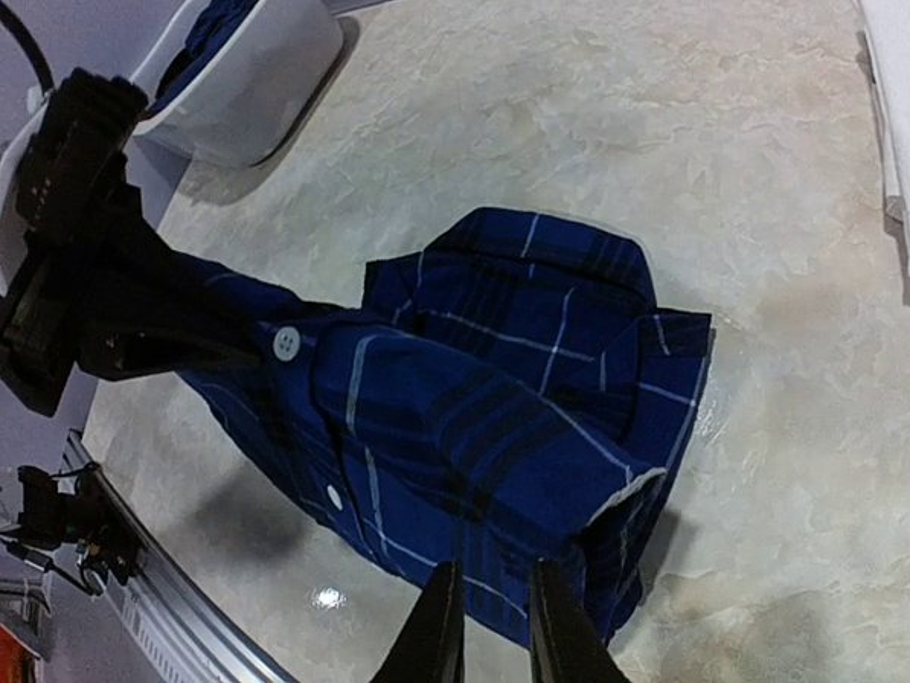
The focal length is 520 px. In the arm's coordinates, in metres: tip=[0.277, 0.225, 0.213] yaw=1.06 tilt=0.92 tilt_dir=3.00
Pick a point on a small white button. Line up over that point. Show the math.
Small white button: pixel (288, 336)
Going straight down, the gripper lands at: (654, 536)
Offset right in the image ≈ -0.095 m
Offset up in the image ≈ 0.079 m
Image right, in the arm's axes = (cos(yaw), sin(yaw)) = (cos(1.06), sin(1.06)) = (0.489, 0.872)
Image up, in the arm's axes = (-sin(yaw), cos(yaw)) = (-0.872, 0.489)
Move = offset right × image right + offset up × image up = -0.095 × (0.489, 0.872) + 0.079 × (-0.872, 0.489) = (-0.115, -0.044) m
Goal = tip + move = (0.277, 0.225) + (-0.115, -0.044) = (0.162, 0.181) m
Distance to move = √((-0.115)² + (-0.044)²) = 0.123 m
Already lined up (within 0.02 m)? 0.123 ≥ 0.02, so no
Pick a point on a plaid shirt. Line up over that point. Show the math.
Plaid shirt: pixel (491, 420)
Going straight down, the gripper lands at: (654, 536)
Offset right in the image ≈ -0.022 m
Offset up in the image ≈ 0.045 m
Image right, in the arm's axes = (cos(yaw), sin(yaw)) = (cos(1.06), sin(1.06)) = (0.489, 0.872)
Image up, in the arm's axes = (-sin(yaw), cos(yaw)) = (-0.872, 0.489)
Move = offset right × image right + offset up × image up = -0.022 × (0.489, 0.872) + 0.045 × (-0.872, 0.489) = (-0.050, 0.003) m
Goal = tip + move = (0.277, 0.225) + (-0.050, 0.003) = (0.227, 0.228) m
Distance to move = √((-0.050)² + 0.003²) = 0.050 m
Already lined up (within 0.02 m)? 0.050 ≥ 0.02, so no
